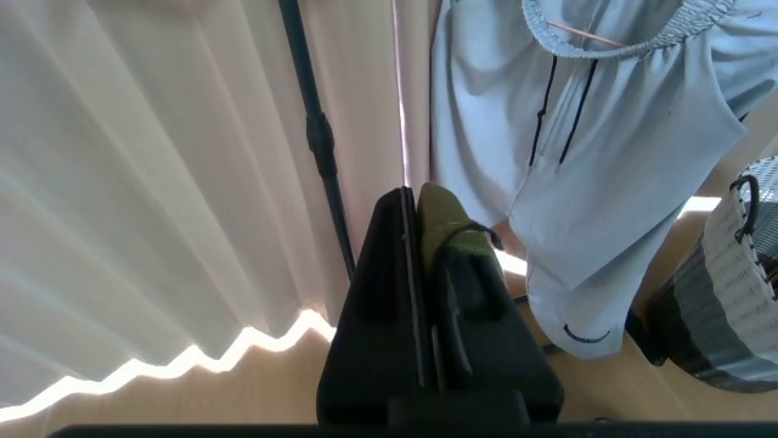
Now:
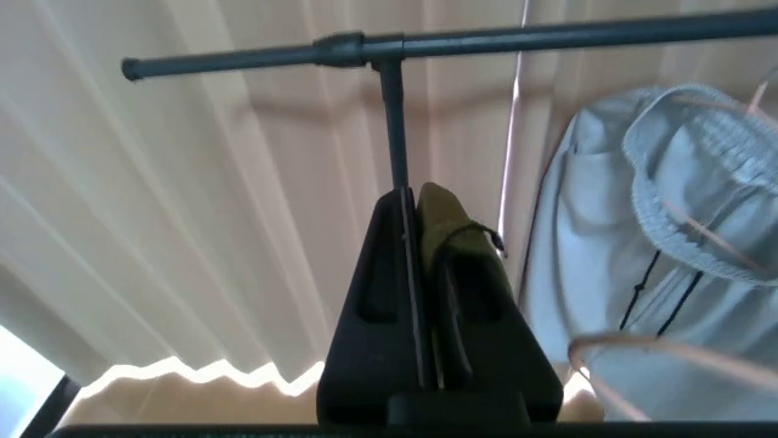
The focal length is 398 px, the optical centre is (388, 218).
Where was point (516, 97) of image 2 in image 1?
out of view
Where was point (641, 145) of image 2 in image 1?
out of view
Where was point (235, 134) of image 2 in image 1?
[68, 32]
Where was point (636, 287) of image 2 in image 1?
[538, 114]
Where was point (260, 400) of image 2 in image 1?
[192, 387]
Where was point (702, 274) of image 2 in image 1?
[593, 71]
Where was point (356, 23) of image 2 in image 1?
out of view
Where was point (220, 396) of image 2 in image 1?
[140, 398]
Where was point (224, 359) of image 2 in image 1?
[134, 358]
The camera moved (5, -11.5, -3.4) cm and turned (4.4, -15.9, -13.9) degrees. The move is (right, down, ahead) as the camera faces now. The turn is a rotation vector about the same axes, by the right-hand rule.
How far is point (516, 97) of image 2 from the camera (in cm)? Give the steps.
Same point in image 1: out of view, so can't triangulate
Estimated depth: about 46.2 cm
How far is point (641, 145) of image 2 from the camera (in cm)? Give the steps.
Same point in image 1: out of view, so can't triangulate
Estimated depth: about 37.6 cm
